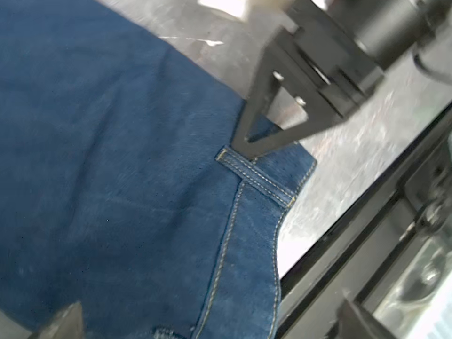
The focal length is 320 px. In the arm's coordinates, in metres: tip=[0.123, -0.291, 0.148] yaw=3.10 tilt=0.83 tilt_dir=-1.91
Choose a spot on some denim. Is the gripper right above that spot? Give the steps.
Denim: pixel (227, 315)
Spot straight below the gripper: (151, 276)
Error right in the image: about 0.045 m
Error up in the image: about -0.019 m
Image right, in the arm's axes = (cos(yaw), sin(yaw)) = (cos(3.10), sin(3.10)) = (-0.999, 0.042)
Image up, in the arm's axes = (-sin(yaw), cos(yaw)) = (-0.042, -0.999)
Move = error right * image right + error up * image up = 0.045 * (-0.999, 0.042) + (-0.019) * (-0.042, -0.999) = (-0.044, 0.021) m
Target = tip + move = (0.123, -0.291) + (-0.044, 0.021) = (0.079, -0.270) m
Length of the move = sqrt((-0.044)^2 + 0.021^2) = 0.049 m
Lined up (within 0.02 m)? 0.049 >= 0.02, so no
